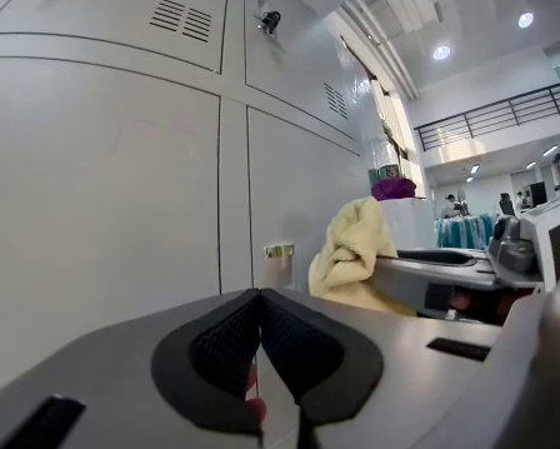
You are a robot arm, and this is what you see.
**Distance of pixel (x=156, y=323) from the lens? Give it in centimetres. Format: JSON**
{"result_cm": 6.8}

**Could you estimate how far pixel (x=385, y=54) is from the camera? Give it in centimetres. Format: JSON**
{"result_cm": 327.3}

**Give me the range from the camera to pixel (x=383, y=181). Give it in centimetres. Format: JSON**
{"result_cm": 45.6}

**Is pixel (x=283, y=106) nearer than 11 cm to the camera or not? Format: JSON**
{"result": false}

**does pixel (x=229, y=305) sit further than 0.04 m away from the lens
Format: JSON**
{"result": true}

